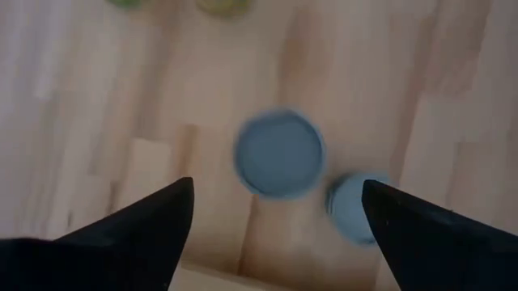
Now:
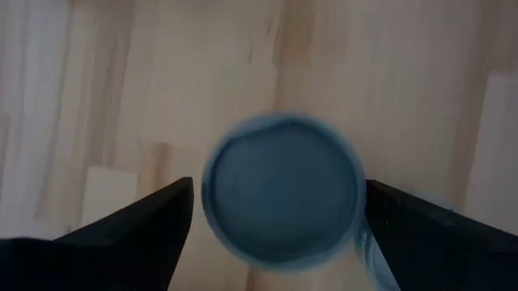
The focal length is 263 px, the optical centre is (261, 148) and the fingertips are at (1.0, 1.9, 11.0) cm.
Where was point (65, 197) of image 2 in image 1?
[113, 161]
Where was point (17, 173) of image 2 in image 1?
[75, 141]
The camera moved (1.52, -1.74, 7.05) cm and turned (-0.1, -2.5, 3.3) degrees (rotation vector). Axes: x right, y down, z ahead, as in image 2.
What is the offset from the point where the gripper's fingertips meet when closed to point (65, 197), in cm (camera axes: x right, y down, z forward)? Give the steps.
Same point in image 1: (113, 161)
Lens distortion: small
Corrected for the turn = (113, 161) rotated by (0.1, 2.5, -3.3) degrees = (129, 168)
Parallax in x = 129 − 65 = 64 px
Pixels from centre = 129 − 261 = -132 px
Depth = (focal length × move right − pixels from centre × move ahead) ÷ parallax = (263 × 1.52 − (-132) × 7.05) ÷ 64 = (399.76 − (-930.6)) ÷ 64 = 1330.36 ÷ 64 = 20.8 cm
Right of the camera ≈ -15.7 cm
Down from the camera ≈ 4.0 cm
From the fingertips = (right, down, depth) − fingertips = (-15.7, 4.0, 20.8) − (1.0, 1.9, 11.0) = (-16.7, 2.1, 9.8) cm
Is that point where the fingertips would close? no
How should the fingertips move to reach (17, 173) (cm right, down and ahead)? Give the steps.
Same point in image 1: (75, 141)
Lens distortion: small
Corrected for the turn = (75, 141) rotated by (0.1, 2.5, -3.3) degrees = (92, 151)
Parallax in x = 92 − 17 = 75 px
Pixels from centre = 92 − 261 = -169 px
Depth = (focal length × move right − pixels from centre × move ahead) ÷ parallax = (263 × 1.52 − (-169) × 7.05) ÷ 75 = (399.76 − (-1191.45)) ÷ 75 = 1591.21 ÷ 75 = 21.2 cm
Right of the camera ≈ -19.9 cm
Down from the camera ≈ 2.1 cm
From the fingertips = (right, down, depth) − fingertips = (-19.9, 2.1, 21.2) − (1.0, 1.9, 11.0) = (-20.9, 0.2, 10.2) cm
Is that point where the fingertips would close? no
